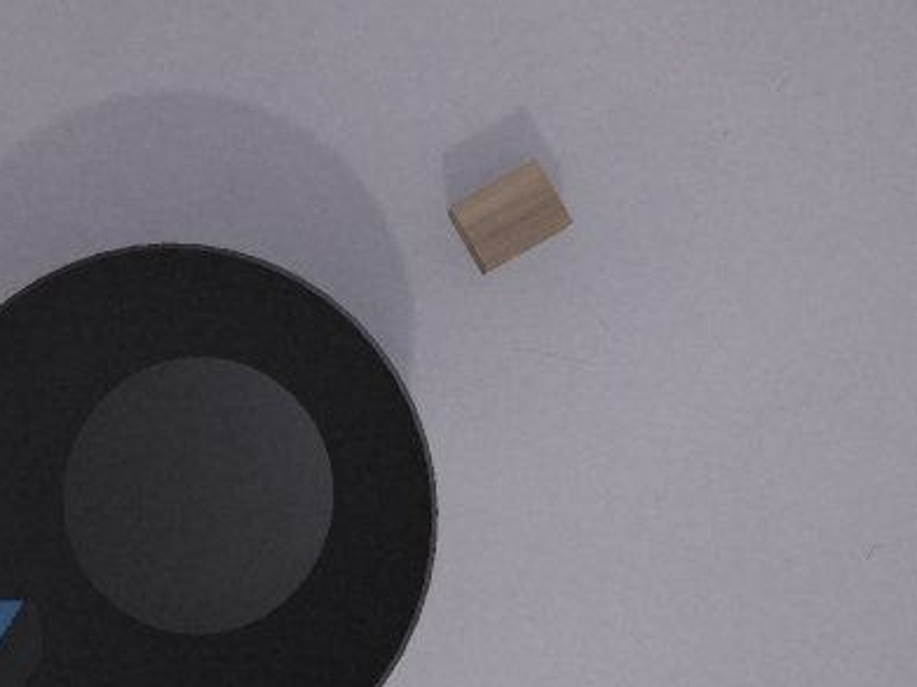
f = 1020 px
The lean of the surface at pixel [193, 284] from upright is 33°.
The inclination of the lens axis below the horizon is 87°.
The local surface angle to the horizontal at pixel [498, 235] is 0°.
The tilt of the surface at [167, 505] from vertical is 90°.
